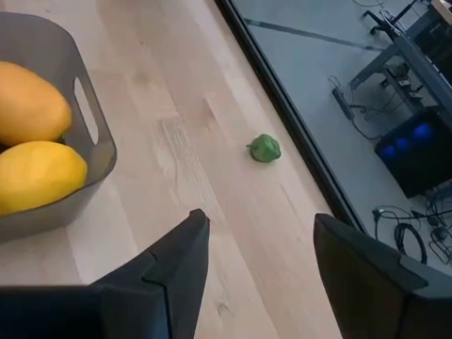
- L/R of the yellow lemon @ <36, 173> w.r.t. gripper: left
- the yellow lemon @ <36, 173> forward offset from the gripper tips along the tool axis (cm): 8
